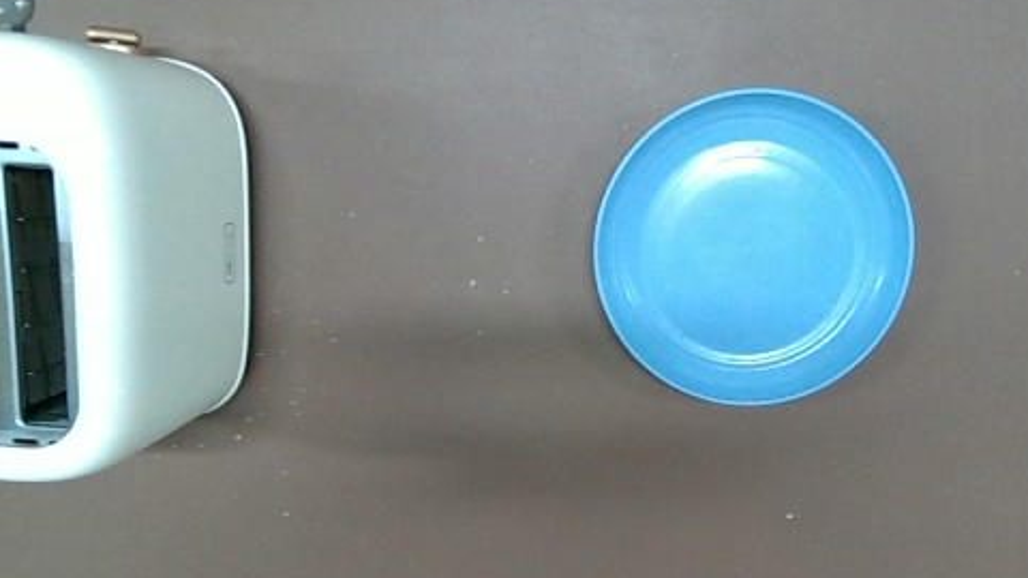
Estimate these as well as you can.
Input: Quick one: is the plate near 752,234 under 40 centimeters wide?
Output: yes
Input: So how far away from us is the plate near 752,234 in this picture, in cm? Roughly is fine.
Output: approx. 53 centimeters
Input: What's the camera's distance to the toaster near 97,150, in cm? Roughly is fine.
Output: approx. 39 centimeters
